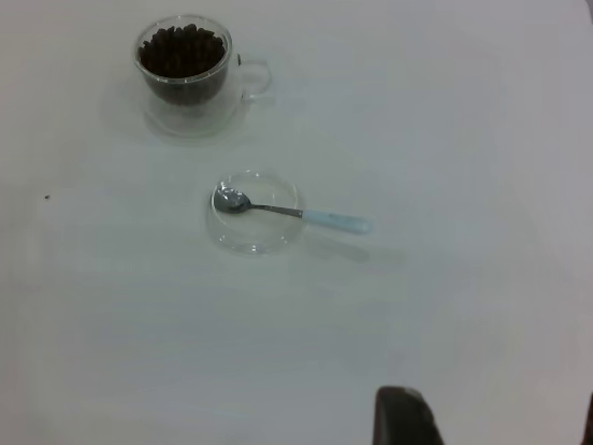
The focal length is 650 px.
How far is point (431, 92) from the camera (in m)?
0.634
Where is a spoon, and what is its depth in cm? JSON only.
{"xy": [231, 200], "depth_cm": 56.9}
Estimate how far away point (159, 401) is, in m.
0.483
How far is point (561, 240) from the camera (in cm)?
54.2
